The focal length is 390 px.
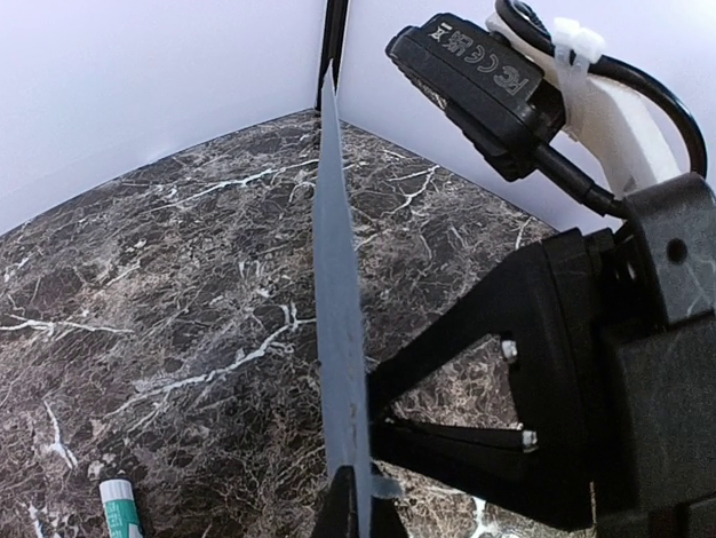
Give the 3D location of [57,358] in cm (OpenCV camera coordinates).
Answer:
(-27.1, 8.1, 27.6)

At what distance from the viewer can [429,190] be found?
0.559 metres

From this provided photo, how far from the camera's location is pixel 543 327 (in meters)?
0.072

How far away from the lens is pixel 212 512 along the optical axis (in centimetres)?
21.9

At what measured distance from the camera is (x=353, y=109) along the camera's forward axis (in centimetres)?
78.5

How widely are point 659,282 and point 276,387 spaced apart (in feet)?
0.970

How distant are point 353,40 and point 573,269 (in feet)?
2.554

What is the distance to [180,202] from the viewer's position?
46.2 cm

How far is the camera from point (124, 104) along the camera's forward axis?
1.533 feet

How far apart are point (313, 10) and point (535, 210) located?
1.804 feet

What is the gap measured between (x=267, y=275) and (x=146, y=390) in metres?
0.167

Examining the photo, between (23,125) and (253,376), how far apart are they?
1.462 ft

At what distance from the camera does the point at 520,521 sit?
0.238 m

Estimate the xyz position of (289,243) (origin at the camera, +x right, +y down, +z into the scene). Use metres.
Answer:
(-0.076, -0.029, 0.433)

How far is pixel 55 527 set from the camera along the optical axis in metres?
0.177

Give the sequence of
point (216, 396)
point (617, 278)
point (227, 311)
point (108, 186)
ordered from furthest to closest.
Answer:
point (108, 186)
point (227, 311)
point (216, 396)
point (617, 278)

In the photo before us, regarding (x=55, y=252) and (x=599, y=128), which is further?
(x=55, y=252)

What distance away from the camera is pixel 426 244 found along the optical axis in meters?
0.464

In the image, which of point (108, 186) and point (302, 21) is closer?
point (108, 186)

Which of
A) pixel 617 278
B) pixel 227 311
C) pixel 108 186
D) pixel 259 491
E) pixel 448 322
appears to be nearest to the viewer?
pixel 617 278

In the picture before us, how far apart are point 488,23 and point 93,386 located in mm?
353

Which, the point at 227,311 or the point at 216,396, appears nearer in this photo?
the point at 216,396

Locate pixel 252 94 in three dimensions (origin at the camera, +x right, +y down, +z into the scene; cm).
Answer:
(-19.1, -31.8, 65.0)
